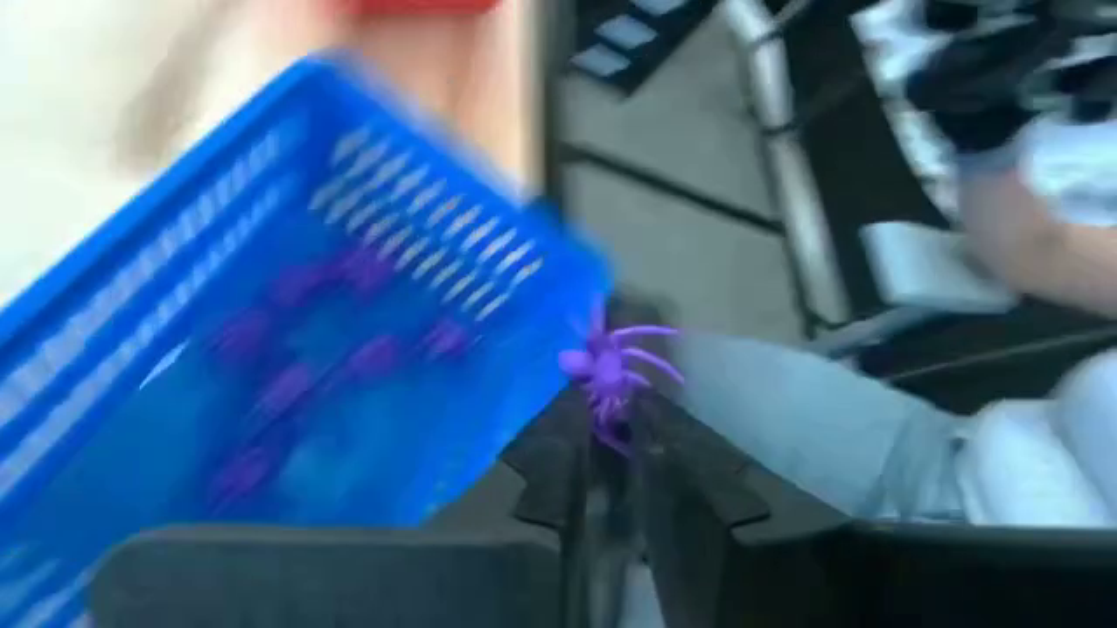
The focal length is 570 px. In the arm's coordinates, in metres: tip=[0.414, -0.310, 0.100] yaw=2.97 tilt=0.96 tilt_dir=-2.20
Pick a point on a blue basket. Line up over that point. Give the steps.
Blue basket: at (299, 365)
Going straight down, the gripper lands at: (427, 497)
Error right in the image ≈ -0.048 m
Error up in the image ≈ 0.036 m
Image right, in the arm's axes = (cos(yaw), sin(yaw)) = (cos(2.97), sin(2.97)) = (-0.985, 0.171)
Image up, in the arm's axes = (-sin(yaw), cos(yaw)) = (-0.171, -0.985)
Move = error right * image right + error up * image up = -0.048 * (-0.985, 0.171) + 0.036 * (-0.171, -0.985) = (0.041, -0.044) m
Target = tip + move = (0.414, -0.310) + (0.041, -0.044) = (0.455, -0.354) m
Length of the move = sqrt(0.041^2 + (-0.044)^2) = 0.060 m
Lined up to begin with (within 0.02 m)? 0.060 >= 0.02, so no
